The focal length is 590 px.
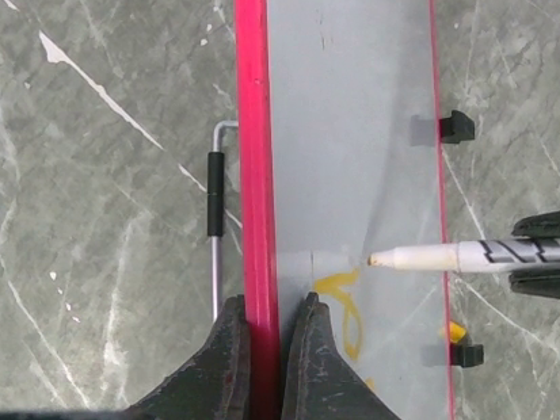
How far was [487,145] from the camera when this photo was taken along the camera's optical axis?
413mm

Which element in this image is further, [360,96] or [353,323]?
[360,96]

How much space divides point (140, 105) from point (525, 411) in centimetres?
33.3

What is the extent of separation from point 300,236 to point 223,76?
26.1 centimetres

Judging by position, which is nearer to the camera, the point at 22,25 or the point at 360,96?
the point at 360,96

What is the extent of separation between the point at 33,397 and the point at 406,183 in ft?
0.813

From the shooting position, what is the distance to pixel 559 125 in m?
0.426

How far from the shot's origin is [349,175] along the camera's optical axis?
18.5 cm

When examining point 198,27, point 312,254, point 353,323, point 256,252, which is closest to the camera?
point 256,252

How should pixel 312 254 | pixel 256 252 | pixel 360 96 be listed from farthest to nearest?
pixel 360 96 → pixel 312 254 → pixel 256 252

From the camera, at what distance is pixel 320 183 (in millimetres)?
160

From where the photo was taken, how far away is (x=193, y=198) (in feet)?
1.219

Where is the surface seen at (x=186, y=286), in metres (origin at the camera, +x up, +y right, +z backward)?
(-0.048, -0.058, -0.365)

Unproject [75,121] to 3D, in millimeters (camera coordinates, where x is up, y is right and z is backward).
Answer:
(53, -124, -364)

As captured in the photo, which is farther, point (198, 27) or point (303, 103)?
point (198, 27)

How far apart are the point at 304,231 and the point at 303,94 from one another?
36 millimetres

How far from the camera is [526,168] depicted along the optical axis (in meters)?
0.417

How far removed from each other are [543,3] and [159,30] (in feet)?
0.920

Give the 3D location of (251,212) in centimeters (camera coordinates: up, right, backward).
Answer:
(-0.1, -0.6, -12.5)

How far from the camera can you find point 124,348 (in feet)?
1.162

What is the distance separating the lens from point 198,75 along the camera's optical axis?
38.1cm

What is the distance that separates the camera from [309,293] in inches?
5.65

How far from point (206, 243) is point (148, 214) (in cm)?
4.0
